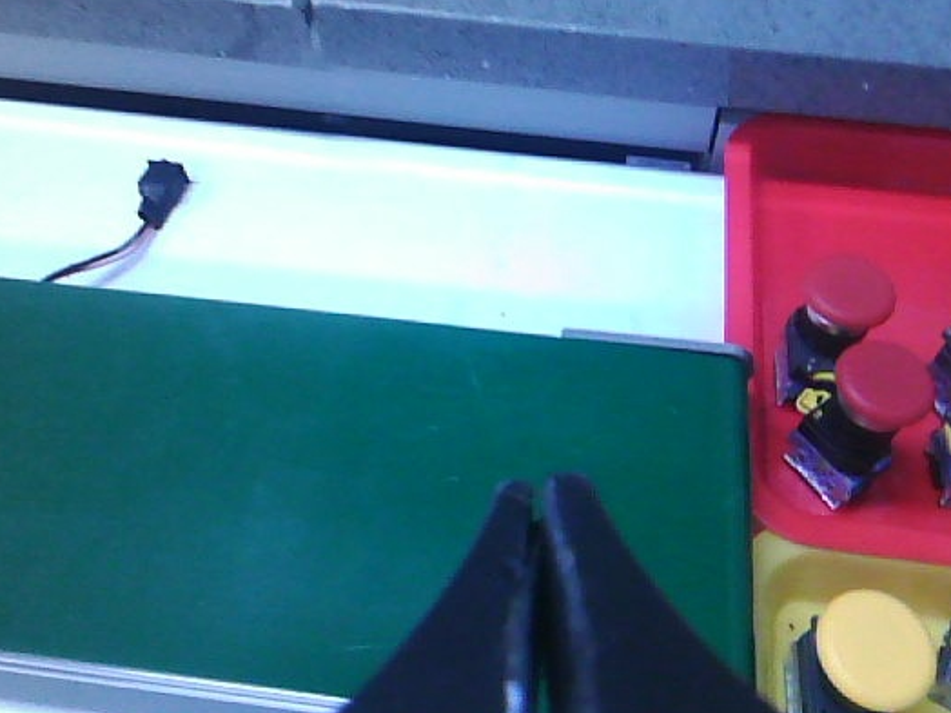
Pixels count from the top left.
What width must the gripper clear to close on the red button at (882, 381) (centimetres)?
3.6cm

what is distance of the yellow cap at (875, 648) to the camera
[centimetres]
28.7cm

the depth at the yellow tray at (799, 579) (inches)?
14.3in

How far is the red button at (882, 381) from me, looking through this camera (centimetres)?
34.6cm

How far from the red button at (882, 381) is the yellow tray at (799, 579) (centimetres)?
8.8cm

